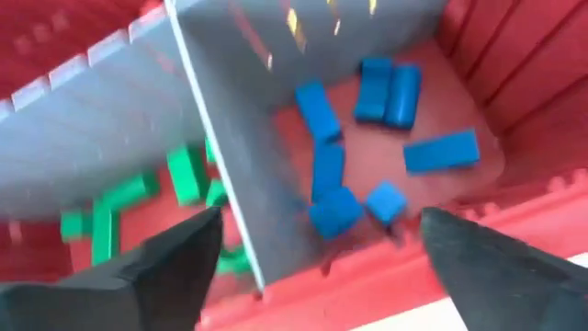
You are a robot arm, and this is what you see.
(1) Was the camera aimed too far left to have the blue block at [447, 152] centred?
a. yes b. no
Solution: a. yes
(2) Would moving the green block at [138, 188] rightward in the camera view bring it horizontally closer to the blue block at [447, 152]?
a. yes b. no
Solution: a. yes
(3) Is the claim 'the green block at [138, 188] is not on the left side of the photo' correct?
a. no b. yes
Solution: a. no
